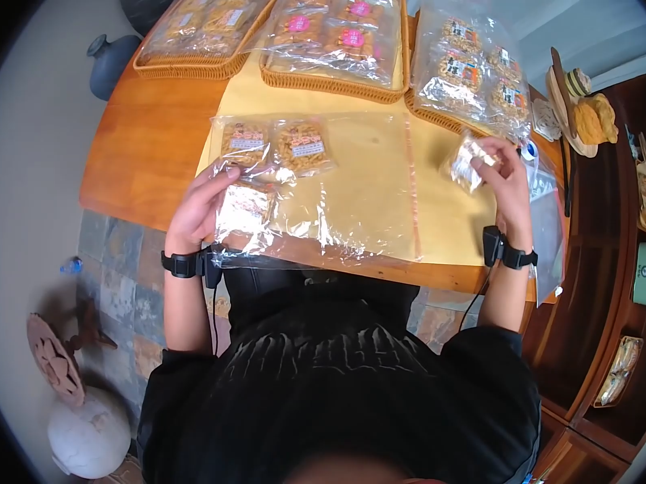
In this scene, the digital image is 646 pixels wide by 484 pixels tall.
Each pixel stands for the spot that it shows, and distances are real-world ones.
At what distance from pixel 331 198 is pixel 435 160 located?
0.644 feet

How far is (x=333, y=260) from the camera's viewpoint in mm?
372

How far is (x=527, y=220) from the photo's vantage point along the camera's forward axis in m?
0.271

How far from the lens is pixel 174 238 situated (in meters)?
0.306

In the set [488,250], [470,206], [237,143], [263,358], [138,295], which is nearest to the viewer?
[263,358]

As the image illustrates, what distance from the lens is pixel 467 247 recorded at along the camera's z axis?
0.387 m

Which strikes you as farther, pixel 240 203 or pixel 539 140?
pixel 539 140

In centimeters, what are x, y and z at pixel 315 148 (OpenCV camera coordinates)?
(-1.3, -13.5, 34.2)

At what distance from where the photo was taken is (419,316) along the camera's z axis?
1161mm

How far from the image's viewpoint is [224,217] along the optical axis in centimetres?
31.9

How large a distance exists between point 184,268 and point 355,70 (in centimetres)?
38.8

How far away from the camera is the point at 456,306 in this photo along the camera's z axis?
3.722 ft

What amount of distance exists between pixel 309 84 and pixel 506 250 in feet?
1.353

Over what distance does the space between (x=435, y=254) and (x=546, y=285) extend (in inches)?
14.86

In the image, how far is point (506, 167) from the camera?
29.5 cm

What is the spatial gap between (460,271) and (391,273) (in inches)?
5.39

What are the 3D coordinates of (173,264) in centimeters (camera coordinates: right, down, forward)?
(-21.9, 3.3, 31.4)

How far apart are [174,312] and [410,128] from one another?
0.488m

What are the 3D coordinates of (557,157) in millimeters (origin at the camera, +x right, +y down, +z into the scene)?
(629, -231, 417)

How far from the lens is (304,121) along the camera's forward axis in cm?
34.1

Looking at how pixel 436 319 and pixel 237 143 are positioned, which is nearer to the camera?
pixel 237 143

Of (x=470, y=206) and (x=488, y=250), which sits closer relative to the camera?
(x=488, y=250)

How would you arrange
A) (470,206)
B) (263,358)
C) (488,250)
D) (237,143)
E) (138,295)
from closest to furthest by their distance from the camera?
(263,358)
(237,143)
(488,250)
(470,206)
(138,295)
